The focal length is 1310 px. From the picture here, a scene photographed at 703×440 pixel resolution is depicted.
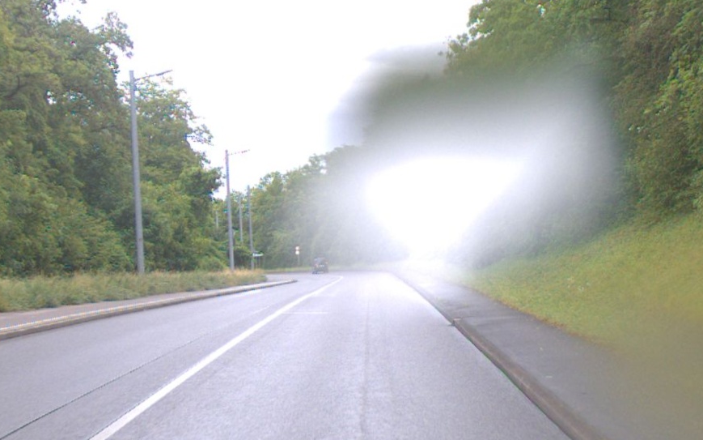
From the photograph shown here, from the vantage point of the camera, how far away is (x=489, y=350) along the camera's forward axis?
17562 millimetres

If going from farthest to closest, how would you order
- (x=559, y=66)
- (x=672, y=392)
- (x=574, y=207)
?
1. (x=559, y=66)
2. (x=574, y=207)
3. (x=672, y=392)

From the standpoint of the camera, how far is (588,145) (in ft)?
143

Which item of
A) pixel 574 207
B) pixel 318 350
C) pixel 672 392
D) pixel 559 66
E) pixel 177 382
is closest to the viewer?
pixel 672 392

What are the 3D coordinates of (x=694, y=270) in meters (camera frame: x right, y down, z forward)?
(6.55, 0.92, 25.13)

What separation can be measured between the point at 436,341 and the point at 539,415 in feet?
28.0

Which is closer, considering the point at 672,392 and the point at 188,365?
the point at 672,392

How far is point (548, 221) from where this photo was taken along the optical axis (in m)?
50.0

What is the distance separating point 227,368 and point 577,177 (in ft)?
110

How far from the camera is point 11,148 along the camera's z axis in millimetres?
52462

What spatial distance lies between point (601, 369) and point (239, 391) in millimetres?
3844

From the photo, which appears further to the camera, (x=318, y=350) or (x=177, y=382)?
(x=318, y=350)

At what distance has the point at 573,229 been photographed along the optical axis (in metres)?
48.0

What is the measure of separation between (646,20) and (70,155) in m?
38.4

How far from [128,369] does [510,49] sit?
3132 centimetres

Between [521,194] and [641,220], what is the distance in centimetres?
1284

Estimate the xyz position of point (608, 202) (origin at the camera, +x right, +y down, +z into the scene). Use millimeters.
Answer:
(8773, -557, 44844)

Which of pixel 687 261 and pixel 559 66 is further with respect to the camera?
pixel 559 66

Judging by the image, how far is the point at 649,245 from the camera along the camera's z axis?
111 feet

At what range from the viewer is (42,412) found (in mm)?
11513

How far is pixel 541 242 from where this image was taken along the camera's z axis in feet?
167

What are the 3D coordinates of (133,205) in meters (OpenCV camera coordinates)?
(-11.44, -0.72, 68.34)

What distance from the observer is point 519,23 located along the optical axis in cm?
4636
